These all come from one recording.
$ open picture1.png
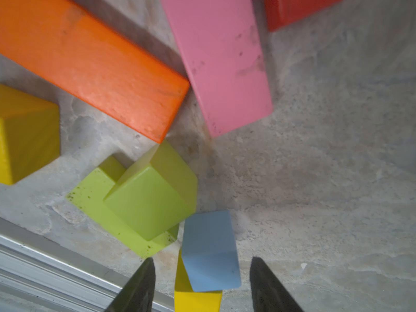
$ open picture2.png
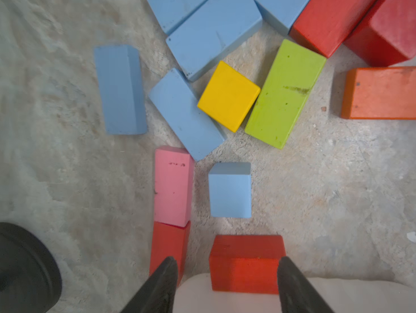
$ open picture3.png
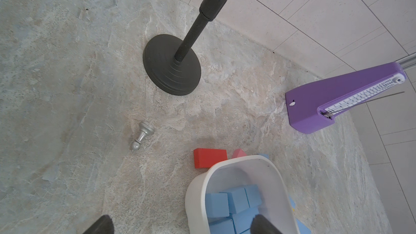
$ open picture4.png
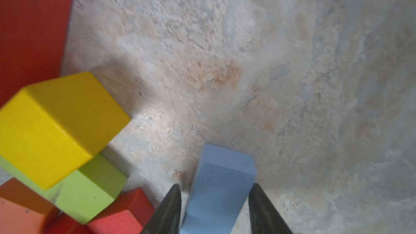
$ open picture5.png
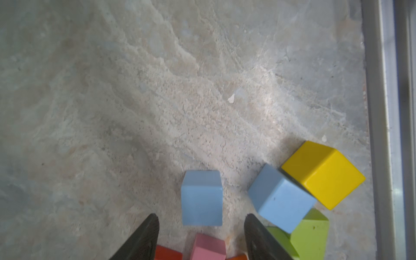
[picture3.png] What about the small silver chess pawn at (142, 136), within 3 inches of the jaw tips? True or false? False
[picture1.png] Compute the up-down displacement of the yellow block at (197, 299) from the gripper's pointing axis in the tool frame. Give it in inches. 1.0 down
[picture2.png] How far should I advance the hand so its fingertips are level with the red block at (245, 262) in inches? 1.2
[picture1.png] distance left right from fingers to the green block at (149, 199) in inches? 1.0 to the left
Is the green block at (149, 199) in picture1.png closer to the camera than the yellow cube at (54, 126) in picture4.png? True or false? False
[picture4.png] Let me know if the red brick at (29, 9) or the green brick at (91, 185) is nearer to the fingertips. green brick
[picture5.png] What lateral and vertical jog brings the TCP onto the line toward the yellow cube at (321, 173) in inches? 3.1 to the right, 1.0 up
